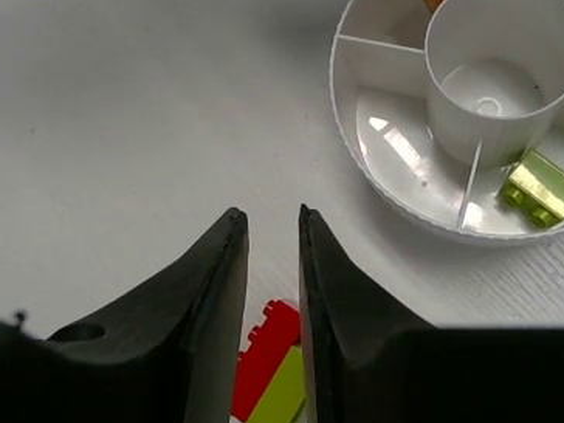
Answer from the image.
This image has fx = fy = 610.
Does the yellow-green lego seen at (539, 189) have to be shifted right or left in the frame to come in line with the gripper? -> Left.
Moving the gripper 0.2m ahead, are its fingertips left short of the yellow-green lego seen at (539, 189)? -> No.
